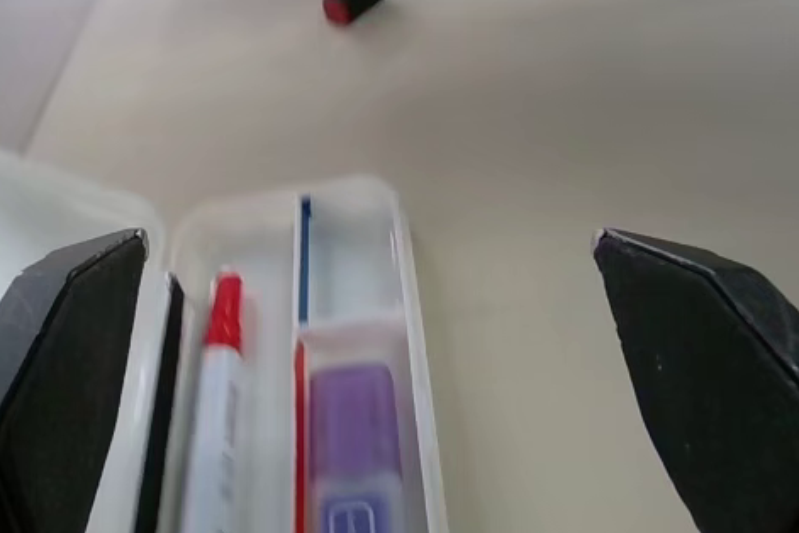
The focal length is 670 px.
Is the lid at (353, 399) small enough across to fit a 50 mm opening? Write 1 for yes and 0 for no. 1
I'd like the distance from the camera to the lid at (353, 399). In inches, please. That's 8 in.
